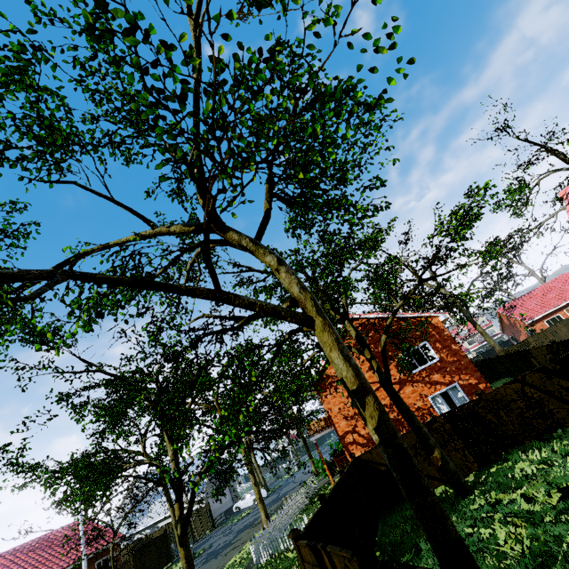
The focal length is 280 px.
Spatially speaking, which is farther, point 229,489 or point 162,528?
point 229,489

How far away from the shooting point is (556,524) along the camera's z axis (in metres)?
6.85

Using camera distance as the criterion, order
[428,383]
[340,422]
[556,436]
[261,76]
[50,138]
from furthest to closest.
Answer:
[340,422]
[428,383]
[556,436]
[50,138]
[261,76]

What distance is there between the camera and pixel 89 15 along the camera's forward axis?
9.50 feet

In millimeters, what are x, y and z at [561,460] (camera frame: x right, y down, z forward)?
(9134, 5820, 9383)

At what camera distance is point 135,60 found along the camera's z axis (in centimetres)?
323

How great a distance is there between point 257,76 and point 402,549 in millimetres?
13577

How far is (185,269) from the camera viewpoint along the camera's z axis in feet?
41.9

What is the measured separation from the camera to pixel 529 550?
21.4 ft

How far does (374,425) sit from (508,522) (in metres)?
6.64

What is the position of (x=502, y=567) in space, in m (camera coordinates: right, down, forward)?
(5.02, 6.51, 6.54)

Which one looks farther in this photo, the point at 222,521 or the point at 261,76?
the point at 222,521

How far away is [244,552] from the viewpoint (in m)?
18.2

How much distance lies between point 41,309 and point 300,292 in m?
5.42

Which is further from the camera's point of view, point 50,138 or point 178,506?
point 178,506

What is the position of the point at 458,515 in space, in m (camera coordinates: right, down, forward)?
(5.70, 7.57, 9.34)

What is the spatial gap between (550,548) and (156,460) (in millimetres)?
17865

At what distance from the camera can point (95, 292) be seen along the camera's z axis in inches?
261

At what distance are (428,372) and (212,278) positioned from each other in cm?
1788

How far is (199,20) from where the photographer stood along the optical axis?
626 centimetres

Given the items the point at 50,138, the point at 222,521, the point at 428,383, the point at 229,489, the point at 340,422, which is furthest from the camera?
the point at 229,489

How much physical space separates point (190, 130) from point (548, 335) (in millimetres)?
40976

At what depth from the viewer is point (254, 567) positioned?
13.8 m
